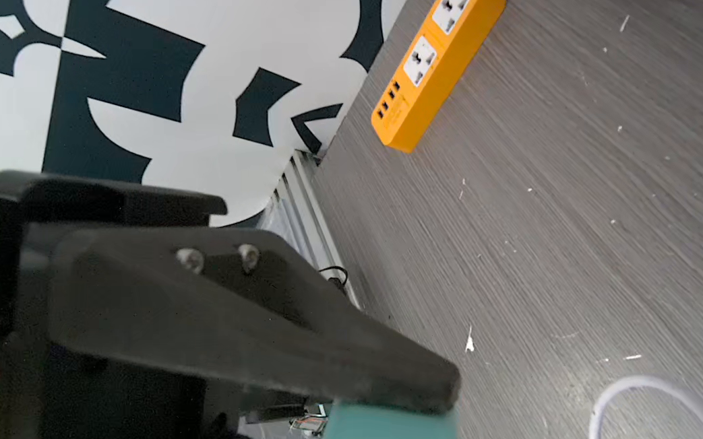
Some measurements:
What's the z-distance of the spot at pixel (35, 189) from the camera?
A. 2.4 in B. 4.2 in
B. 4.2 in
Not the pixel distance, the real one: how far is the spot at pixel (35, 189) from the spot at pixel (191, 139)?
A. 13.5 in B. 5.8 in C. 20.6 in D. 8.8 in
C. 20.6 in
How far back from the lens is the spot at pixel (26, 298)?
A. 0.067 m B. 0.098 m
B. 0.098 m
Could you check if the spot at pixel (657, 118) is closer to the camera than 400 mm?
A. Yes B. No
A. Yes
